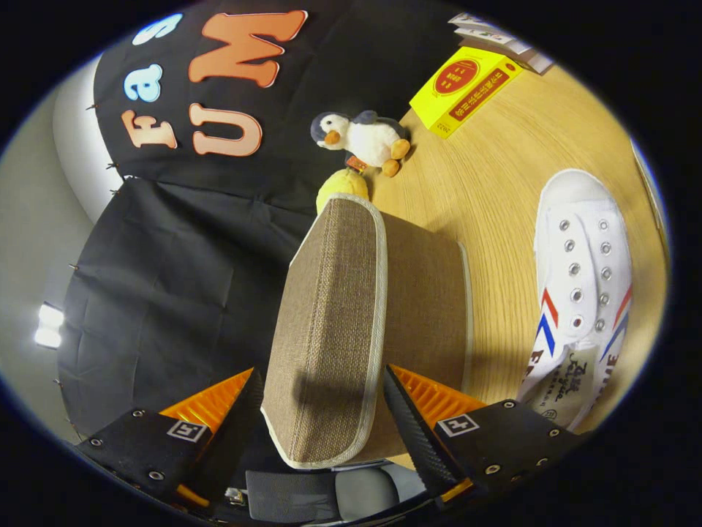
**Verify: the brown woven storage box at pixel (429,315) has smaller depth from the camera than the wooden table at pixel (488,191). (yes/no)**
Yes

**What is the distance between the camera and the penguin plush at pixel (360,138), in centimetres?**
The depth is 43.9 centimetres.

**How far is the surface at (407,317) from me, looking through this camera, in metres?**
Around 0.192 metres.

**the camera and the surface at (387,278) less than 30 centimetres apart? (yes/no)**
Yes

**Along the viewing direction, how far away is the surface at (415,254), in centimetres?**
About 22.5 centimetres.

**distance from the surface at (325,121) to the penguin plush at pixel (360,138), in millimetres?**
Close to 87 millimetres.

